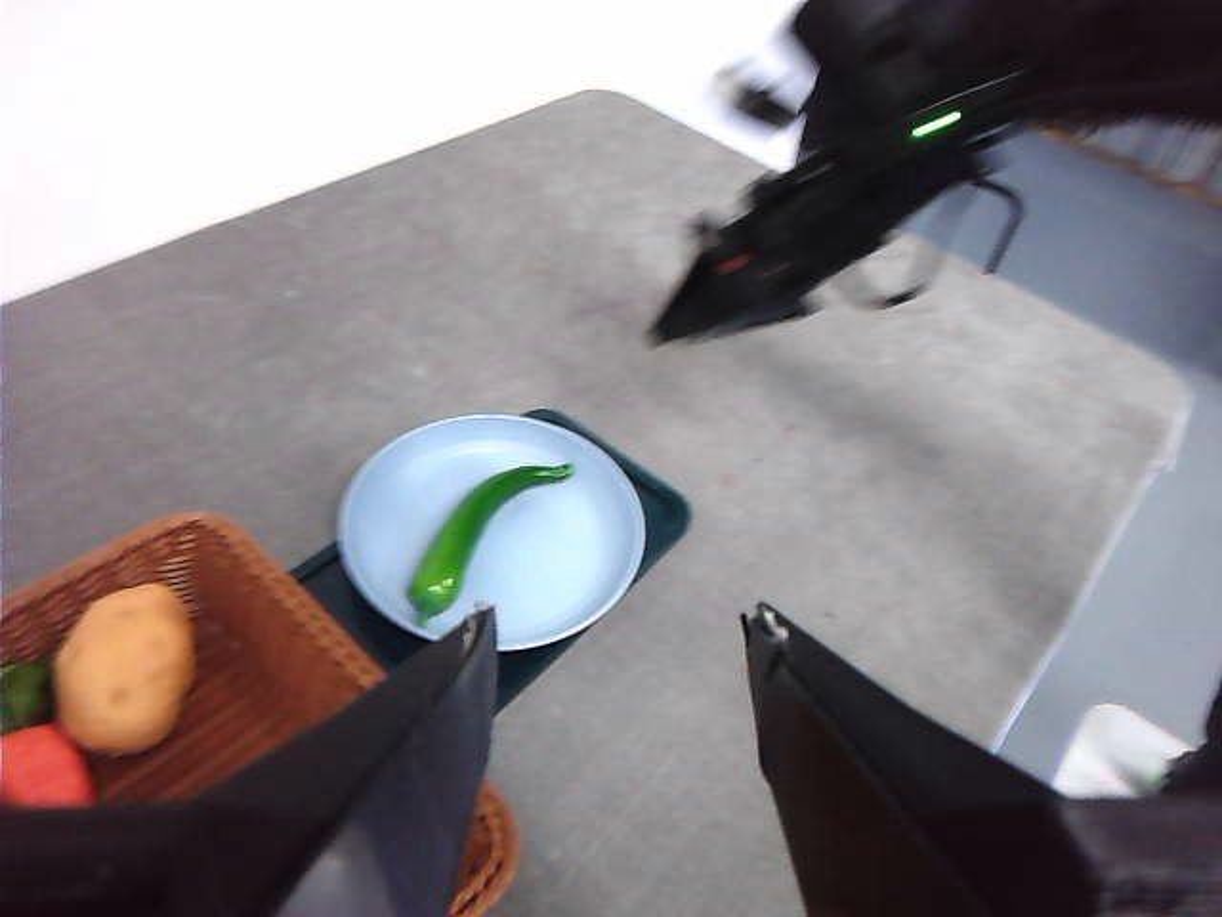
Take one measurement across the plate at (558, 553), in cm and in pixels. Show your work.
Actual span: about 20.8 cm
Edges: (338, 532), (644, 532)
Span in the image = 644 - 338 = 306 px
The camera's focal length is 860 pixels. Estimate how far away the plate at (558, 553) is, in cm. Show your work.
Distance from the camera = focal length * actual span / span in the image = 860 * 20.8 / 306 = 58.5 cm
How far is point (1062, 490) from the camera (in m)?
0.72
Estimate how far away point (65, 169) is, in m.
0.68
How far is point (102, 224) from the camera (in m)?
0.73
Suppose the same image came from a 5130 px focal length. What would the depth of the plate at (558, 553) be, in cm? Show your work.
Distance from the camera = focal length * actual span / span in the image = 5130 * 20.8 / 306 = 348.7 cm
